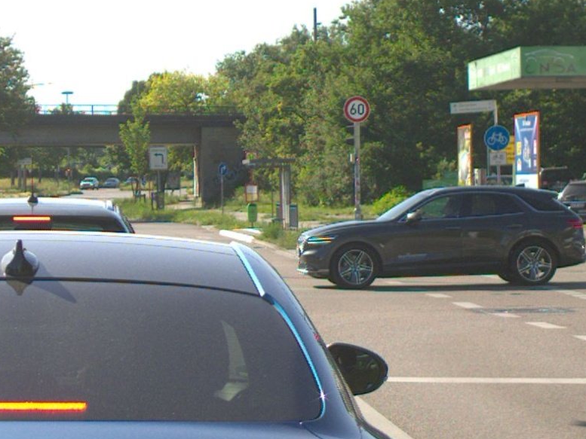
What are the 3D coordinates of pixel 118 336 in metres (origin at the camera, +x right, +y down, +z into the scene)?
(-0.36, 0.24, 5.24)

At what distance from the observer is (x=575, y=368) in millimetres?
22661

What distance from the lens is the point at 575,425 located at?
1753 centimetres

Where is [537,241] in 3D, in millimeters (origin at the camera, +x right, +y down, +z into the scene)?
(3917, 356, 41939)

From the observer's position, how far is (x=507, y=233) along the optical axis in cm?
4179

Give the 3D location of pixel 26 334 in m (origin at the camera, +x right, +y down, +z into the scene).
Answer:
(-0.51, 0.22, 4.96)

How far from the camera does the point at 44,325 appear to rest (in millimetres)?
5034

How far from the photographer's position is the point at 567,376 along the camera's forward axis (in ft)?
71.7

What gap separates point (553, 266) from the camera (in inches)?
1655

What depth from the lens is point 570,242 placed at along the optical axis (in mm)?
41921

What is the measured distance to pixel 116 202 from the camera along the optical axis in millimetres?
16447

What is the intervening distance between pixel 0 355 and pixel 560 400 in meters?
15.1

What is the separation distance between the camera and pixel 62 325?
5.05 metres
